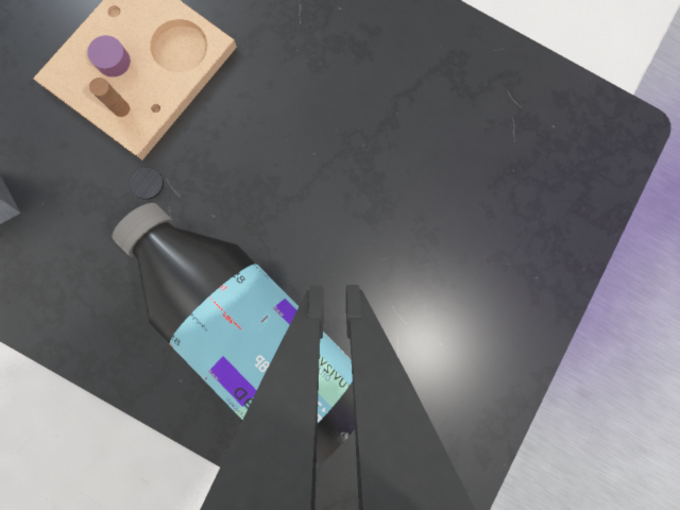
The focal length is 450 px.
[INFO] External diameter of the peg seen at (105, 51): 2.1 cm
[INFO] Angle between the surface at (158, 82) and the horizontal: 0 deg
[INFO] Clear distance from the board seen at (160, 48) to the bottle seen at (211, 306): 4.4 cm
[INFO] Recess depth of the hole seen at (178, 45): 0.7 cm
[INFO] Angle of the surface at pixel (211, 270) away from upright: 62 deg
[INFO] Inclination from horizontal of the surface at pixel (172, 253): 33 deg
